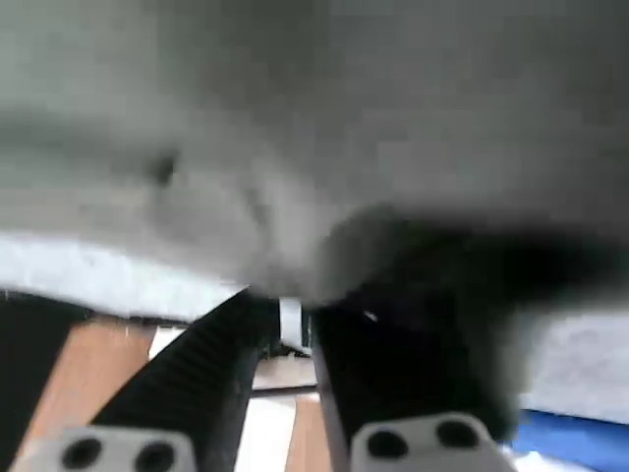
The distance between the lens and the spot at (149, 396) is 0.087m.
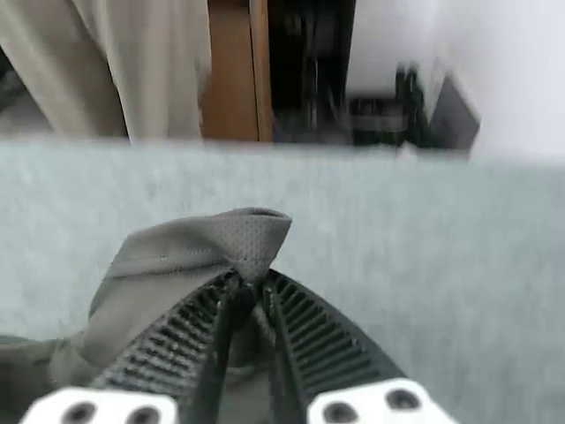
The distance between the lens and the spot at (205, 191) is 0.471m.
